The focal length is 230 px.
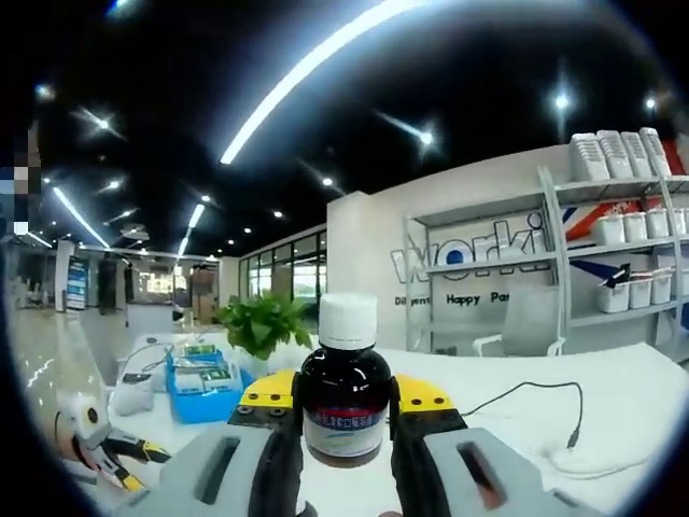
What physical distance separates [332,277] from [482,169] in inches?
103.60

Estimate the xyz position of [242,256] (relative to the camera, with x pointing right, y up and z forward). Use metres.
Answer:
(-3.634, 0.293, 6.849)

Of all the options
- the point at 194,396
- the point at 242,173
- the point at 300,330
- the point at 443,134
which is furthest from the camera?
the point at 242,173

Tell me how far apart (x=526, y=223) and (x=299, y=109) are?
2.624 m

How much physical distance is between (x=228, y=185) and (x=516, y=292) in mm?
3969

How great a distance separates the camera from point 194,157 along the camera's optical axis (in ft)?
7.387

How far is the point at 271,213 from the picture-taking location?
4.321 m

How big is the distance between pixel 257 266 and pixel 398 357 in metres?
6.219

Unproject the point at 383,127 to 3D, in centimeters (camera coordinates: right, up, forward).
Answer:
(32.7, 150.4, 214.0)

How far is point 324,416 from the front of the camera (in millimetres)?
84

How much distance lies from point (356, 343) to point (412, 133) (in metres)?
2.659

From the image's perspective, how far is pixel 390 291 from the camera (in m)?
3.014

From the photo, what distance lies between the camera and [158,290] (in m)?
4.500

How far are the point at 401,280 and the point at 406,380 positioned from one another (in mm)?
2895

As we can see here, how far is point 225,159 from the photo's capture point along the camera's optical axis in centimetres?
216.1

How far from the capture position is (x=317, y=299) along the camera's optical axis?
451.6cm

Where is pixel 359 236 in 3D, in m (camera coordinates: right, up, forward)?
(0.076, 0.418, 3.230)

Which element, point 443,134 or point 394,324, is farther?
point 394,324

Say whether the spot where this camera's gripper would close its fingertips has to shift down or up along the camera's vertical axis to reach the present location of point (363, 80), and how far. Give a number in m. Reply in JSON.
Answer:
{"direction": "up", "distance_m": 1.692}

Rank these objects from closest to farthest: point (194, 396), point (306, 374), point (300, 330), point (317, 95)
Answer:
point (306, 374), point (194, 396), point (300, 330), point (317, 95)

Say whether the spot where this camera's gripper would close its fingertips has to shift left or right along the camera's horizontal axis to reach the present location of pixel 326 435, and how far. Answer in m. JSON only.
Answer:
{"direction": "left", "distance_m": 0.024}

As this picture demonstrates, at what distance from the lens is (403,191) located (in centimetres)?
300.1

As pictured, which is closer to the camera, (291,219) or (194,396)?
(194,396)

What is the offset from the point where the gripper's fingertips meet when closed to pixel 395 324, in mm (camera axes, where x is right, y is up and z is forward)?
(543, -724, 2788)

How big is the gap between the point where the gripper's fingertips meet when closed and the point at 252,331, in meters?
0.671

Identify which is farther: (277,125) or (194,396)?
(277,125)

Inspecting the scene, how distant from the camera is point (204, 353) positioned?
2.094 ft
